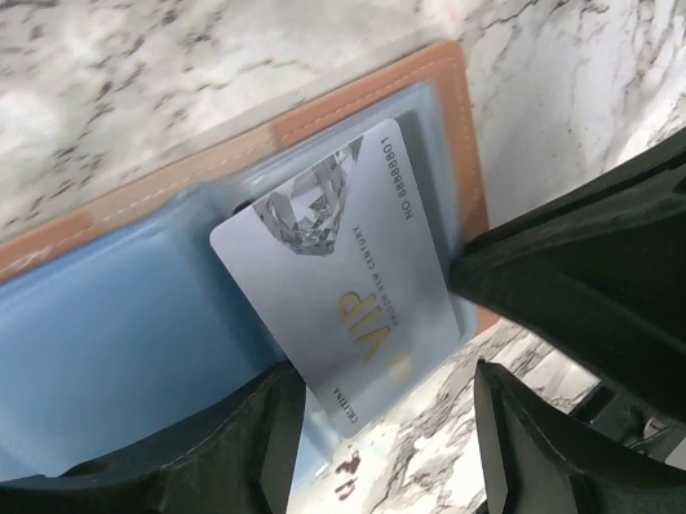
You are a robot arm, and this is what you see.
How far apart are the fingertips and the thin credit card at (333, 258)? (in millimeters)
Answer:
Roughly 39 millimeters
